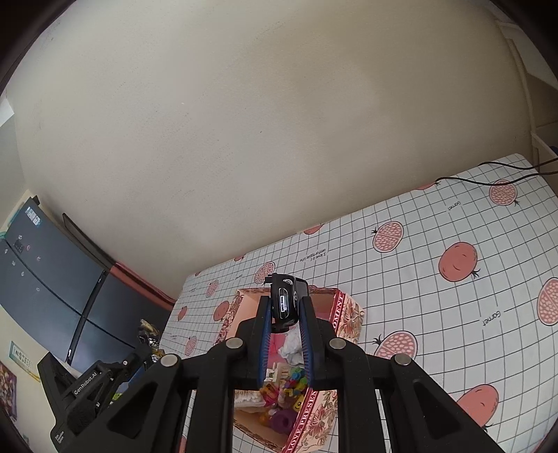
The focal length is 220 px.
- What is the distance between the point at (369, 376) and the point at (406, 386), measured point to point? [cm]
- 1.4 centimetres
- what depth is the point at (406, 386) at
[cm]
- 4.5 centimetres
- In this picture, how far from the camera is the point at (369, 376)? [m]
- 0.050 metres
